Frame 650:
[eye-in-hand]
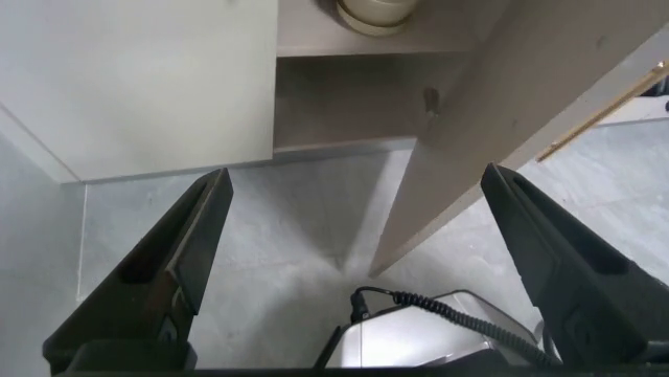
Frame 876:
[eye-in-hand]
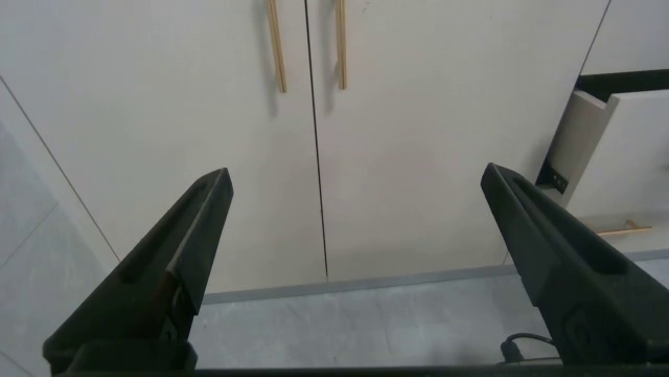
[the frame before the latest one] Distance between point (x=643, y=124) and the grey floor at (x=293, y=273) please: A string stretched from point (x=643, y=124) to the grey floor at (x=293, y=273) would measure 146.0 centimetres.
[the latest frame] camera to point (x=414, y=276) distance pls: The depth of point (x=414, y=276) is 84.2 centimetres.
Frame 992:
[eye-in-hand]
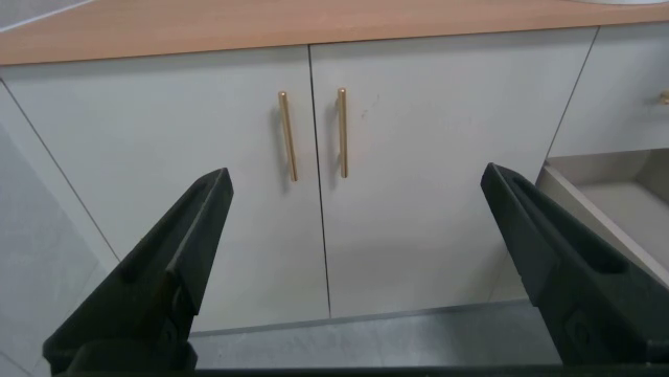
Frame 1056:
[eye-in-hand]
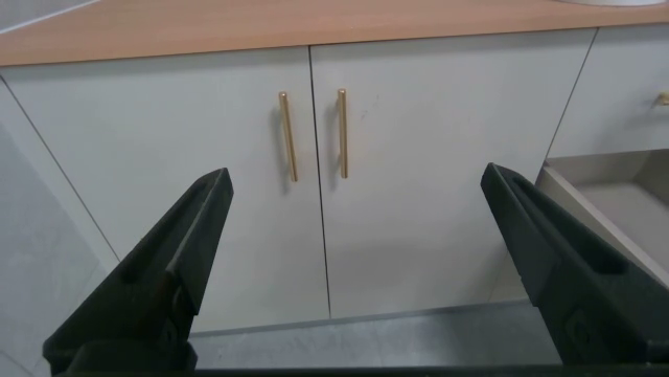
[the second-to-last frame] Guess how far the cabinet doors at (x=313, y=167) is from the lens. The cabinet doors at (x=313, y=167) have a depth from the camera of 54.4 centimetres.
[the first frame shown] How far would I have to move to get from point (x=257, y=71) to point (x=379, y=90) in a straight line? The direct distance between point (x=257, y=71) and point (x=379, y=90) works out to 44.8 centimetres.
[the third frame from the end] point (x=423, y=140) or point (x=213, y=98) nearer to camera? Of point (x=423, y=140) and point (x=213, y=98), the camera is closer to point (x=213, y=98).
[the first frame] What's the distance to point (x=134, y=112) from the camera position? The z-distance from the camera to point (x=134, y=112) is 55.3 centimetres.
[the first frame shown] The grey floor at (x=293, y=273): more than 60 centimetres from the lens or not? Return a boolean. True
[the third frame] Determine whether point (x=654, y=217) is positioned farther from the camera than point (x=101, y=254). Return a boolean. True
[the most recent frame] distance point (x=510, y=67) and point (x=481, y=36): distance from point (x=510, y=67) to point (x=481, y=36) is roughly 7.0 centimetres
